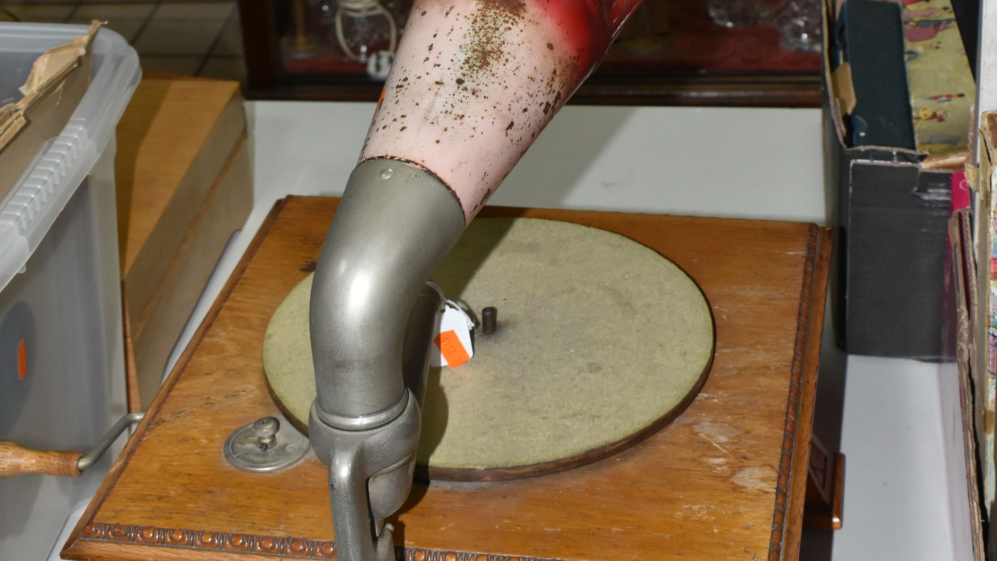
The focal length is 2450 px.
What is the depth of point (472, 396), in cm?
152.6
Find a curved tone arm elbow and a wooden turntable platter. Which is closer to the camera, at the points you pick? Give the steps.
Curved tone arm elbow: pixel (385, 421), depth ≈ 127.7 cm
Wooden turntable platter: pixel (542, 348), depth ≈ 156.6 cm
Comparison: 127.7 < 156.6
Answer: curved tone arm elbow
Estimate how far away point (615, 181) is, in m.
2.115
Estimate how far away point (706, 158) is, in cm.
216.2
